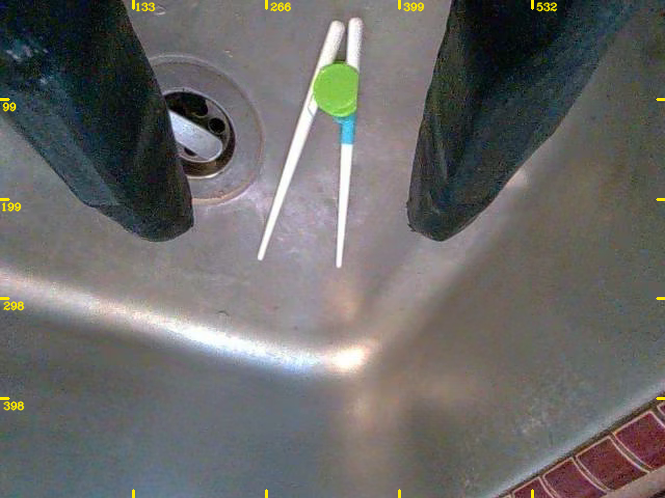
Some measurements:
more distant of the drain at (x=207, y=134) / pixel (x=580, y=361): the drain at (x=207, y=134)
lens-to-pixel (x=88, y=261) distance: 28cm
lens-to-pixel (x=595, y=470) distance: 17cm
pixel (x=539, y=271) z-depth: 22cm
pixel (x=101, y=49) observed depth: 7cm
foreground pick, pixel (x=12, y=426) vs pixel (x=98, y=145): pixel (x=98, y=145)
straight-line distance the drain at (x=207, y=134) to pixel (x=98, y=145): 19cm
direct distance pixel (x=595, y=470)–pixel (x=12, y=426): 28cm
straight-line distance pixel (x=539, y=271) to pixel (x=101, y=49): 21cm
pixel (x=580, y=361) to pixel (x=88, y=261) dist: 29cm
